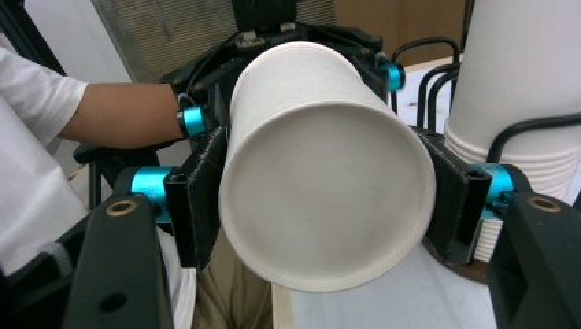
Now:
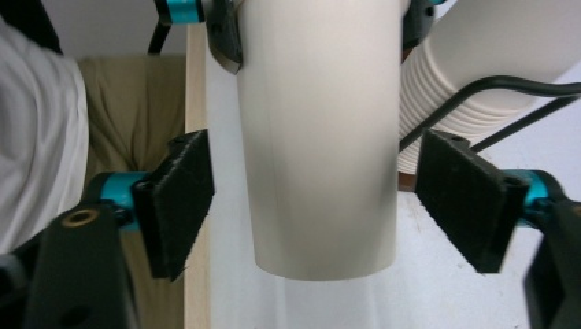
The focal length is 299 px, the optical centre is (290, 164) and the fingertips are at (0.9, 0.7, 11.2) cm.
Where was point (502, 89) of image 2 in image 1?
[528, 132]
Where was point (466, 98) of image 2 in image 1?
[499, 152]
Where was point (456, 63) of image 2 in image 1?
[475, 130]
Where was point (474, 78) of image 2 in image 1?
[497, 134]
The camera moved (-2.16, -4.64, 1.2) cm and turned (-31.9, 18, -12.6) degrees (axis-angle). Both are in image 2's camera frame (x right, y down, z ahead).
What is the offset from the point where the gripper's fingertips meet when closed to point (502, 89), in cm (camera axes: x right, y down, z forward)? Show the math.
Same point in image 1: (528, 132)
Lens distortion: small
Without the rotation = (528, 132) rotated by (31.9, -18, 12.6) degrees = (446, 7)
Parallax in y = 7 − 89 = -82 px
Pixels from centre = 7 − 164 = -157 px
Depth = (focal length × move down − pixels from centre × move ahead) ÷ parallax = (299 × (-4.64) − (-157) × 1.2) ÷ (-82) = (-1387.36 − (-188.4)) ÷ (-82) = -1198.96 ÷ (-82) = 14.6 cm
Right of the camera ≈ 10.5 cm
Down from the camera ≈ -3.7 cm
From the fingertips = (right, down, depth) − fingertips = (10.5, -3.7, 14.6) − (0.9, 0.7, 11.2) = (9.6, -4.4, 3.4) cm
If I closed now, would that point be between the fingertips? no
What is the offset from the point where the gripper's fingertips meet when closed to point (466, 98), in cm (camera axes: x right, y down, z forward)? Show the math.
Same point in image 1: (499, 152)
Lens distortion: small
Without the rotation = (499, 152) rotated by (31.9, -18, 12.6) degrees = (415, 19)
Parallax in y = 19 − 98 = -79 px
Pixels from centre = 19 − 164 = -145 px
Depth = (focal length × move down − pixels from centre × move ahead) ÷ parallax = (299 × (-4.64) − (-145) × 1.2) ÷ (-79) = (-1387.36 − (-174)) ÷ (-79) = -1213.36 ÷ (-79) = 15.4 cm
Right of the camera = (x − centre x) × depth ÷ focal length = (466 − 290) × 15.4 ÷ 299 = 9.1 cm
Down from the camera = (y − centre y) × depth ÷ focal length = (98 − 164) × 15.4 ÷ 299 = -3.4 cm
From the fingertips = (right, down, depth) − fingertips = (9.1, -3.4, 15.4) − (0.9, 0.7, 11.2) = (8.2, -4.1, 4.2) cm
If I closed now, would that point be between the fingertips? no
